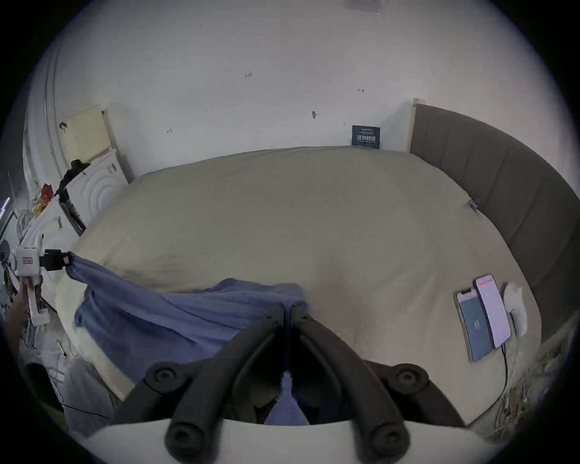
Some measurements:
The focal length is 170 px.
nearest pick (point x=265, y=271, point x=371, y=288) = point x=371, y=288
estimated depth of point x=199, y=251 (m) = 0.347
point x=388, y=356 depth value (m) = 0.172
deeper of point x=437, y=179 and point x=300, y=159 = point x=300, y=159
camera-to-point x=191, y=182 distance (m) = 0.676
